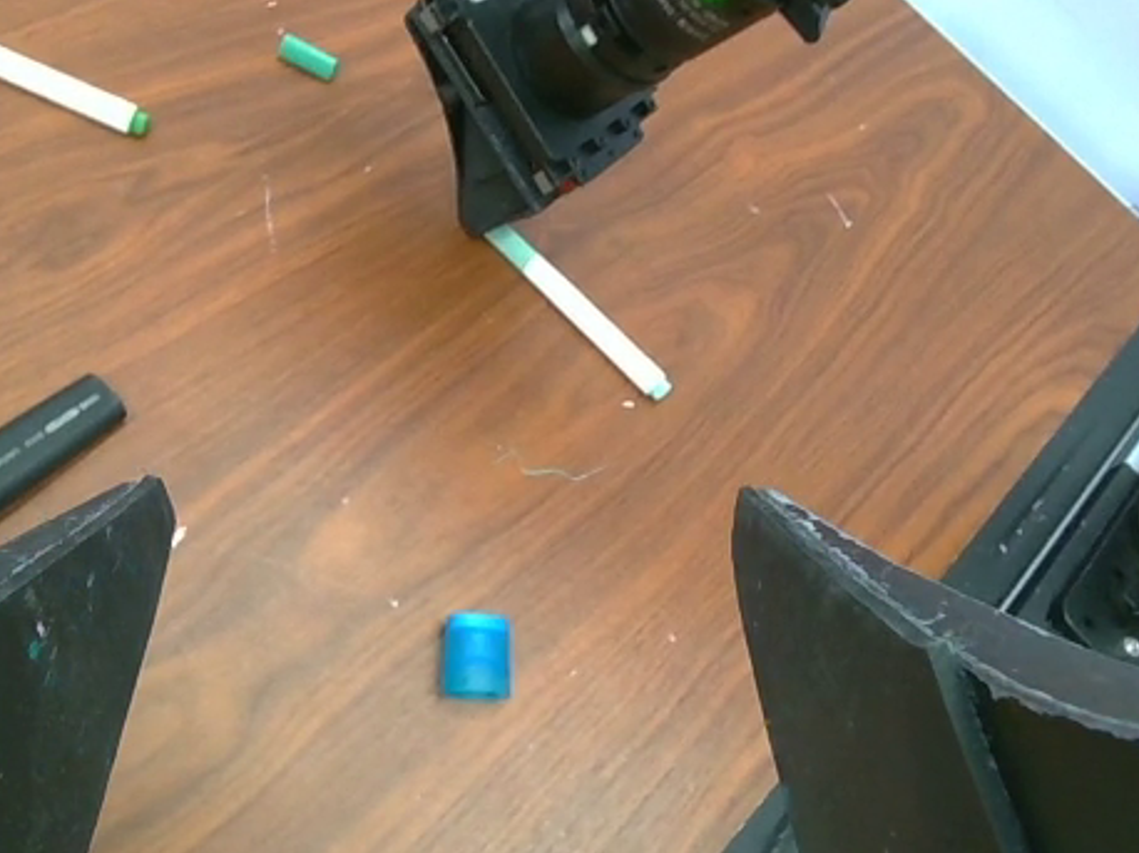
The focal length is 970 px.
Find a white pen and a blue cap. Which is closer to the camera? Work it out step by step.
White pen: at (73, 93), depth ≈ 45.0 cm
Blue cap: at (476, 645), depth ≈ 37.3 cm
Compare the depths: 37.3 < 45.0
Closer to the camera: blue cap
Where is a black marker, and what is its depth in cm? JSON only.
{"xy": [33, 446], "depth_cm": 35.9}
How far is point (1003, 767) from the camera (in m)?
0.070
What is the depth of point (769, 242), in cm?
55.0
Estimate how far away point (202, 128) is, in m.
0.470
